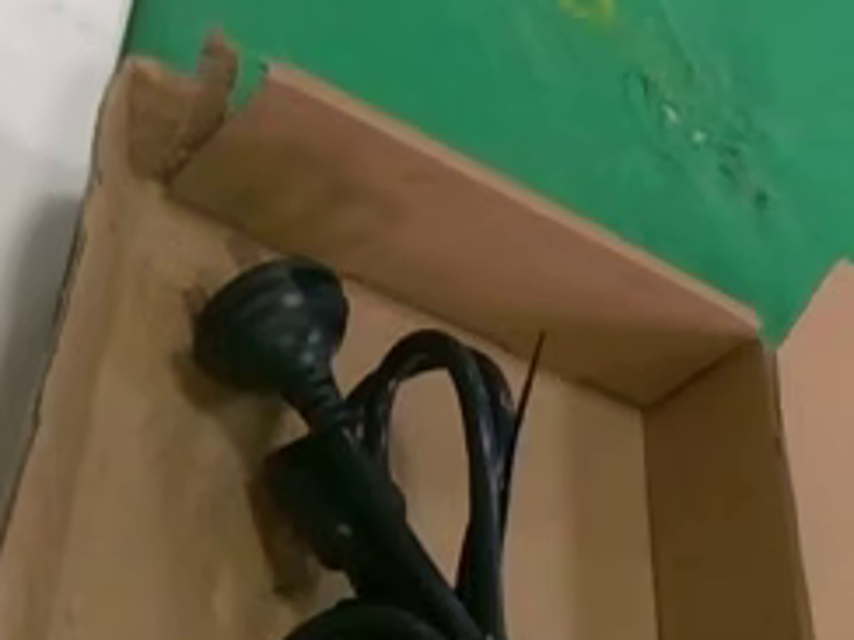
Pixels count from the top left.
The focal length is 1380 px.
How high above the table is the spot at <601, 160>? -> It's 0.0cm up.
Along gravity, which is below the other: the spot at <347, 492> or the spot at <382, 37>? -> It's the spot at <382, 37>.
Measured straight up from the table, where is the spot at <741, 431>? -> Its height is 4.0cm.
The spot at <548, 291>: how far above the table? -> It's 3.4cm up.
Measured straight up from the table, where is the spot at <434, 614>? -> It's 4.8cm up.
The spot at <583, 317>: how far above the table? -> Its height is 3.0cm.
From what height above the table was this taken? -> It's 28.0cm up.
